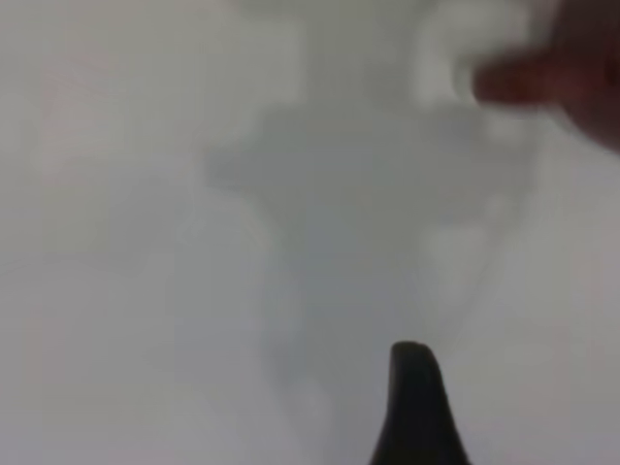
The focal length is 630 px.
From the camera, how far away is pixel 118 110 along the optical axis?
0.337 metres

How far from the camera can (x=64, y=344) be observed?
380mm

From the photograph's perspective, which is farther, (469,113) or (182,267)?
(182,267)

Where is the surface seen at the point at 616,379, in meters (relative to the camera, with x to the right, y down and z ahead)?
(0.172, 0.083, 0.356)

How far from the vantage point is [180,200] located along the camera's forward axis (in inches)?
13.70

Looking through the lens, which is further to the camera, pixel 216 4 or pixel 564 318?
pixel 564 318

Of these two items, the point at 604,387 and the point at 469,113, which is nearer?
the point at 469,113

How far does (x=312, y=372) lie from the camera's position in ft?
1.219

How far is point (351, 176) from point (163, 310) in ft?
0.443

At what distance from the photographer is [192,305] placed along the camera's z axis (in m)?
0.366

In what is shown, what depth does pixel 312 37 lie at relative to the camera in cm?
31.8

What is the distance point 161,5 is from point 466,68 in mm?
155

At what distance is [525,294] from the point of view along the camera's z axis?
34.7 cm

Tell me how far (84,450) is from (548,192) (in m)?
0.318

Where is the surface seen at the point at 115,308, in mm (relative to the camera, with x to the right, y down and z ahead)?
(-114, 45, 370)

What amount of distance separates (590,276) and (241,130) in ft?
0.663

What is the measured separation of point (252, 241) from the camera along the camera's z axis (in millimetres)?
351
